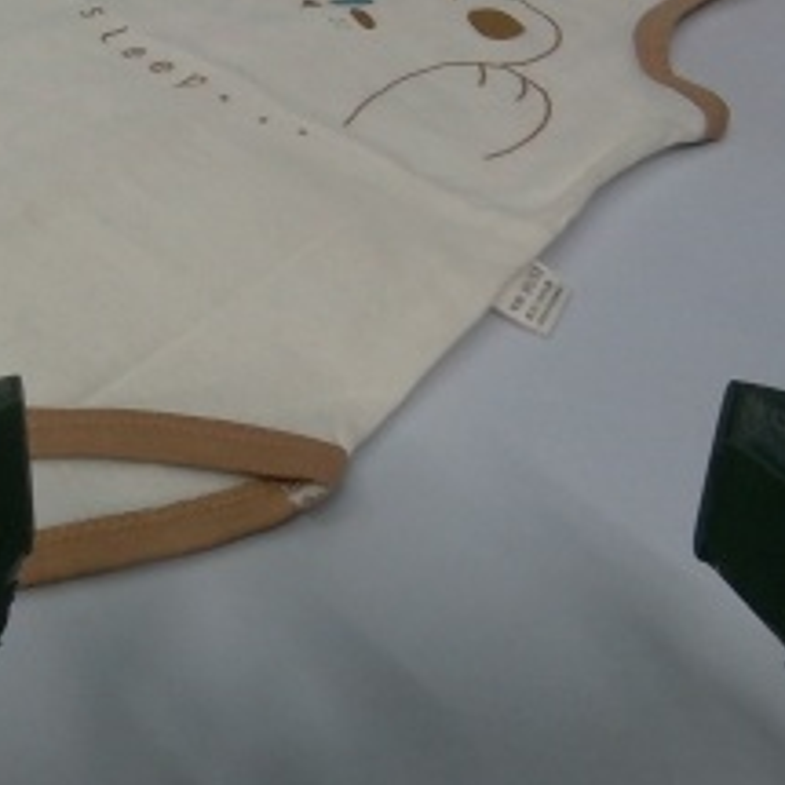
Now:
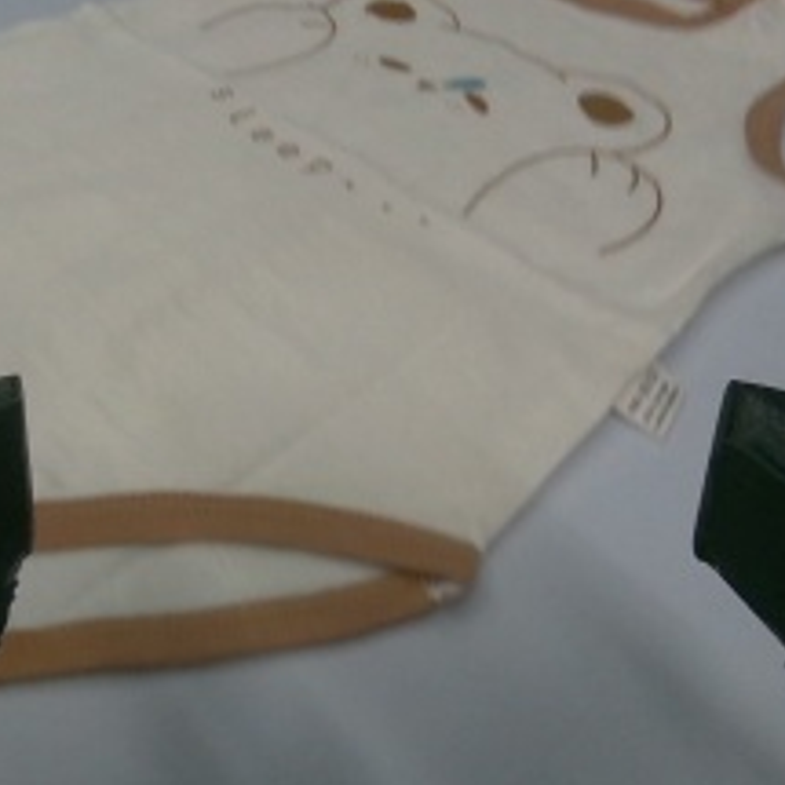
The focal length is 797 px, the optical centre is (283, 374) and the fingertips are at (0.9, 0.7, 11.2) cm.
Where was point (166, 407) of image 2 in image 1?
[11, 322]
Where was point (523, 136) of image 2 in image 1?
[410, 50]
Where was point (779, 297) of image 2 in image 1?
[665, 197]
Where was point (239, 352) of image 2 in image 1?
[96, 265]
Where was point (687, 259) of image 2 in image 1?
[573, 162]
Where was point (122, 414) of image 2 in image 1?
out of view
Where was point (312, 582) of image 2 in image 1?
[163, 494]
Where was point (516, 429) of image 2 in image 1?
[392, 331]
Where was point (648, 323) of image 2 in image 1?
[531, 223]
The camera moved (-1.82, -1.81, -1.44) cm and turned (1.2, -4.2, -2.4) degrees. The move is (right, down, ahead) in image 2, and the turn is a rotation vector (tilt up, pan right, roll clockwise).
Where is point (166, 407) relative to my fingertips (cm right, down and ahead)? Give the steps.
In image 1: (11, 322)
Lens distortion: small
With the camera's turn undone = (11, 322) rotated by (-1.2, 4.2, 2.4) degrees = (77, 330)
Disparity in x = 77 − 166 = -89 px
Pixels from centre = 77 − 283 = -206 px
Depth = (focal length × move right − pixels from centre × move ahead) ÷ disparity = (797 × (-1.82) − (-206) × (-1.44)) ÷ (-89) = (-1450.54 − 296.64) ÷ (-89) = -1747.18 ÷ (-89) = 19.6 cm
Right of the camera = (x − centre x) × depth ÷ focal length = (166 − 283) × 19.6 ÷ 797 = -2.9 cm
Down from the camera = (y − centre y) × depth ÷ focal length = (407 − 374) × 19.6 ÷ 797 = 0.8 cm
Offset = (right, down, depth) − fingertips = (-2.9, 0.8, 19.6) − (0.9, 0.7, 11.2) = (-3.8, 0.1, 8.4) cm
Between the fingers? no
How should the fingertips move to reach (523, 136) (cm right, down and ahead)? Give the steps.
In image 1: (410, 50)
Lens distortion: small
With the camera's turn undone = (410, 50) rotated by (-1.2, 4.2, 2.4) degrees = (483, 71)
Disparity in y = 71 − 136 = -65 px
Pixels from centre = 71 − 374 = -303 px
Depth = (focal length × move down − pixels from centre × move ahead) ÷ disparity = (797 × (-1.81) − (-303) × (-1.44)) ÷ (-65) = (-1442.57 − 436.32) ÷ (-65) = -1878.89 ÷ (-65) = 28.9 cm
Right of the camera = (x − centre x) × depth ÷ focal length = (523 − 283) × 28.9 ÷ 797 = 8.7 cm
Down from the camera = (y − centre y) × depth ÷ focal length = (136 − 374) × 28.9 ÷ 797 = -8.6 cm
Offset = (right, down, depth) − fingertips = (8.7, -8.6, 28.9) − (0.9, 0.7, 11.2) = (7.8, -9.3, 17.7) cm
Between the fingers? no
